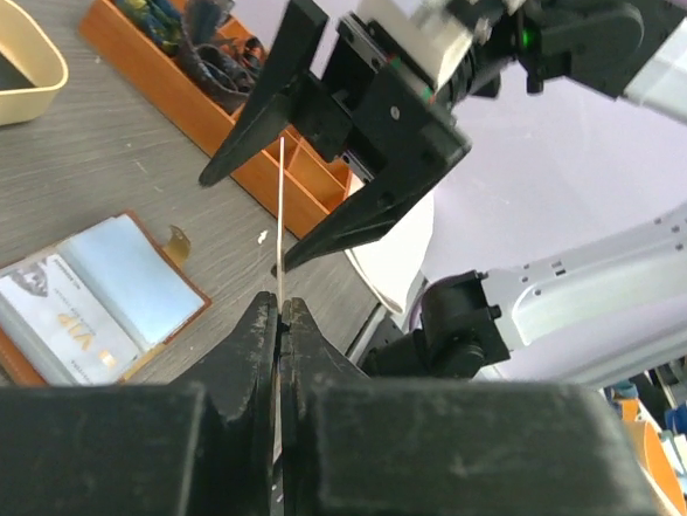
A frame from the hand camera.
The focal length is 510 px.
**What size is the white VIP credit card seen at (46, 291) along its longest edge?**
Looks like 9.1 centimetres.

**Where along the depth axis is the brown card holder seen at (21, 371), counting from the camera?**
It's roughly 27.7 centimetres from the lens.

